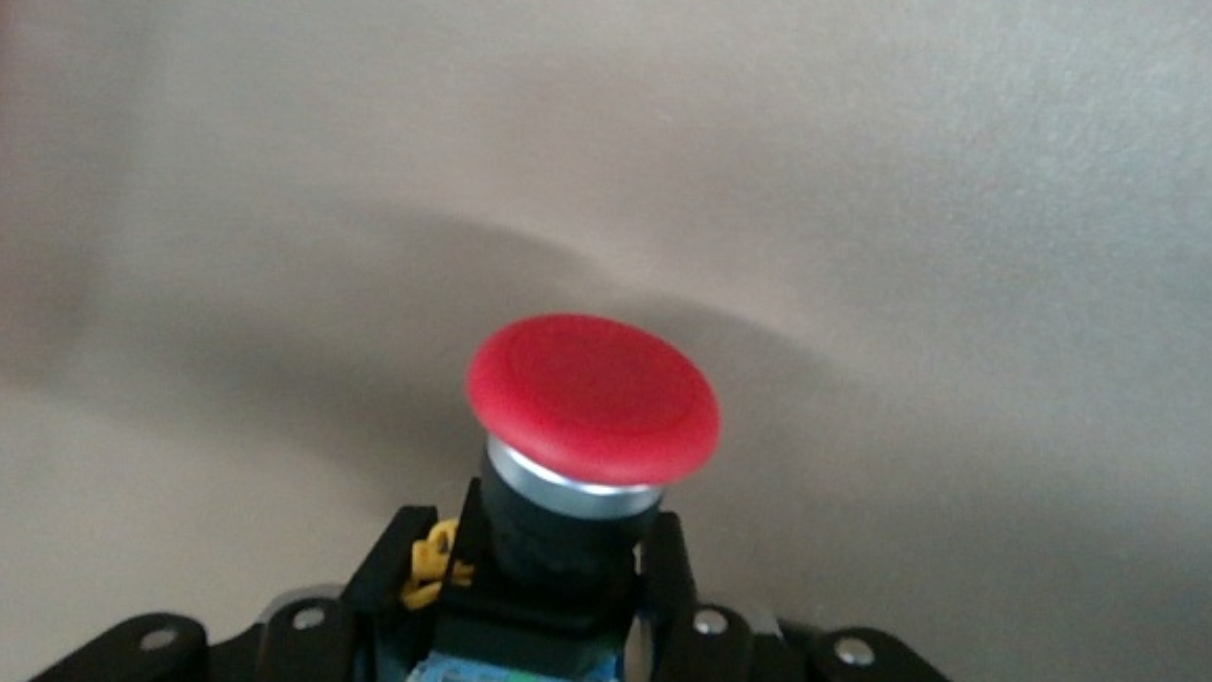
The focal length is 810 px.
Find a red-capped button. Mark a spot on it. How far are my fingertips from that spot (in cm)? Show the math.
Where the fingertips would meet: pixel (535, 587), depth ≈ 16.4 cm
Red-capped button: pixel (591, 396), depth ≈ 12.7 cm
Ahead = object depth - fingertip depth = 12.7 - 16.4 = -3.7 cm
Right of the fingertips ≈ 1.1 cm
Down from the fingertips ≈ -4.4 cm
Total distance = √(ahead² + right² + down²) = √((-3.7)² + 1.1² + (-4.4)²) = 5.9 cm
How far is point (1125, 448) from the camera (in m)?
0.174
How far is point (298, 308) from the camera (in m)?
0.179
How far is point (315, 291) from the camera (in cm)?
17.8
